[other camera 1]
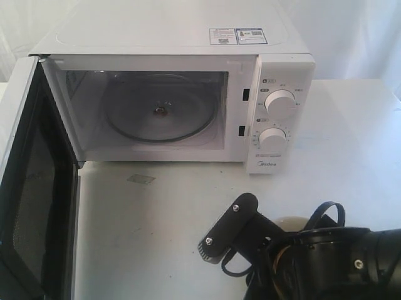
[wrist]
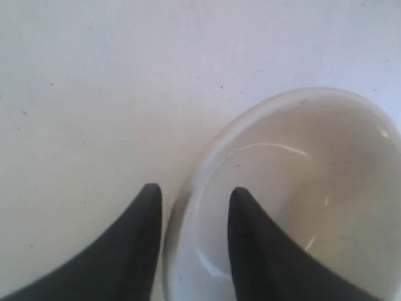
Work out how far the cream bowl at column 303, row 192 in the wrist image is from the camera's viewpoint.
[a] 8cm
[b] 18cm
[b] 18cm
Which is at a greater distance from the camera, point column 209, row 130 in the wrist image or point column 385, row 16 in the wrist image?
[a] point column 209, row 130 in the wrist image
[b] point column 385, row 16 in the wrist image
[b] point column 385, row 16 in the wrist image
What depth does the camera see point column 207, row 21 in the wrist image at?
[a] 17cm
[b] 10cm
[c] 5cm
[a] 17cm
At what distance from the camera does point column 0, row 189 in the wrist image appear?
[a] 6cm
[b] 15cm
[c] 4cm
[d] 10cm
[b] 15cm
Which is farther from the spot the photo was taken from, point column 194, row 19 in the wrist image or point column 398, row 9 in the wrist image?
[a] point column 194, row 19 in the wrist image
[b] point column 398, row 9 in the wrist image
[b] point column 398, row 9 in the wrist image
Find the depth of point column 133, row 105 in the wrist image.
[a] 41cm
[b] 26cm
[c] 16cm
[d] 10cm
[c] 16cm
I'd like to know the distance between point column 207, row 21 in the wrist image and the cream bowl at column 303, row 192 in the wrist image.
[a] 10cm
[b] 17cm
[a] 10cm
